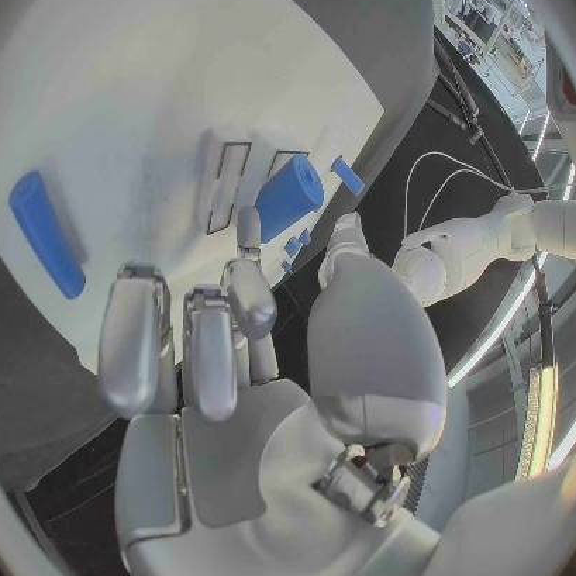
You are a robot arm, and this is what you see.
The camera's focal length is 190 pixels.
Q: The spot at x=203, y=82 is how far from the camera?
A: 56 mm
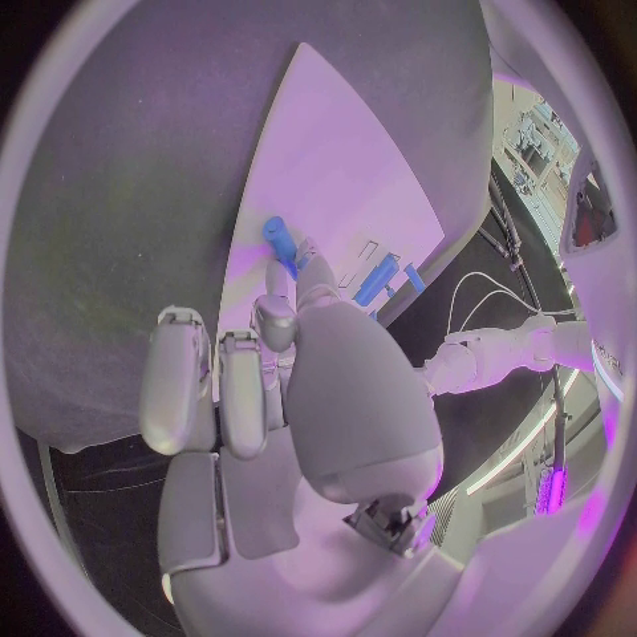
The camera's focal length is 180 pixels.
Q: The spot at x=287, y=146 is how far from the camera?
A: 74 mm
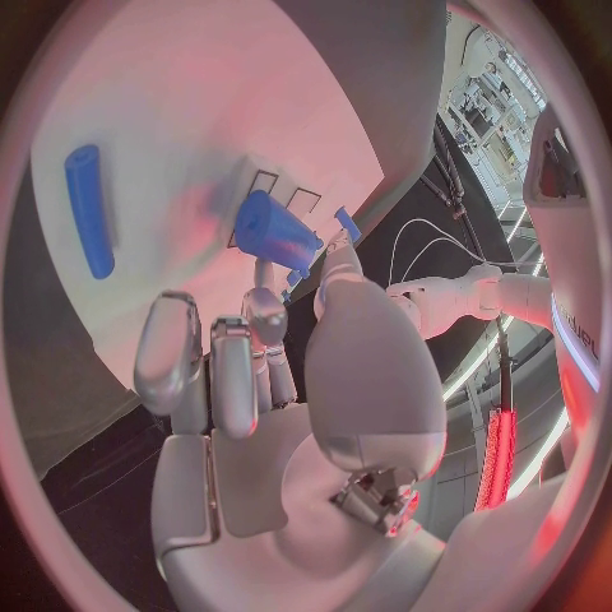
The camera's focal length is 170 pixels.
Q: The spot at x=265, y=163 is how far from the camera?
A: 97 mm
